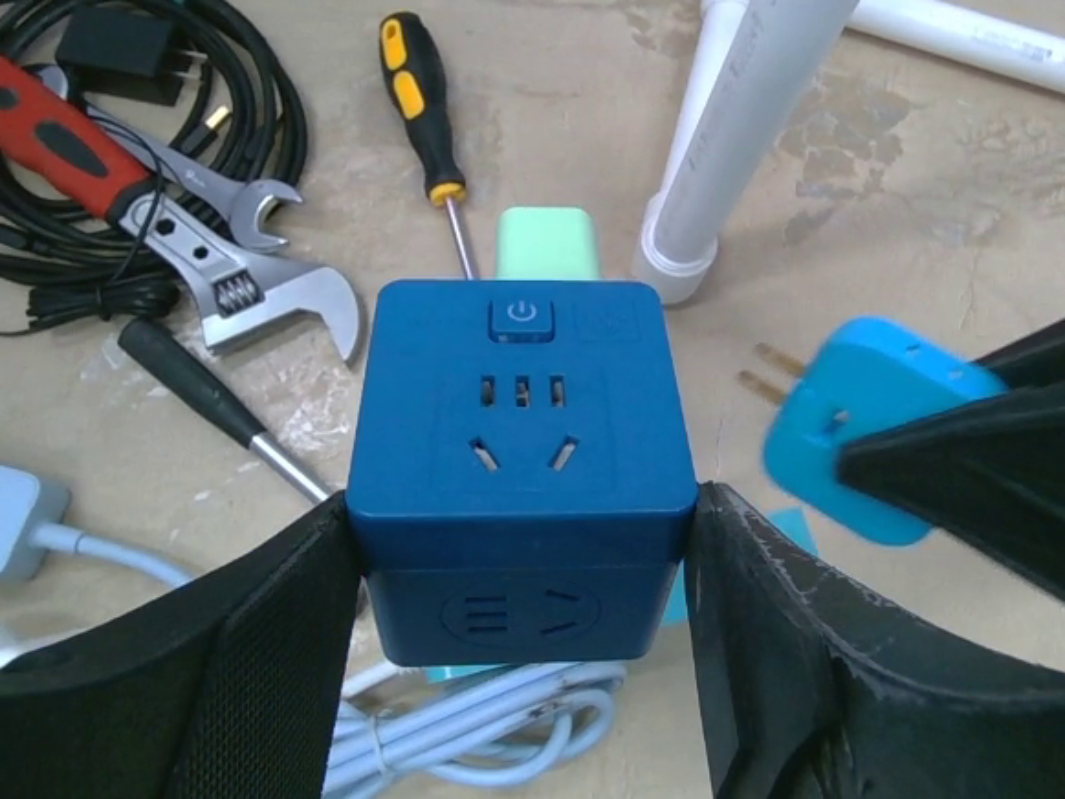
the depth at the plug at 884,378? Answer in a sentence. The image puts the plug at 884,378 at a depth of 216 mm.
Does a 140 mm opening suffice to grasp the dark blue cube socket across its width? yes
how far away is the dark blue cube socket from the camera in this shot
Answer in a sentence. As far as I can tell, the dark blue cube socket is 130 mm from the camera.
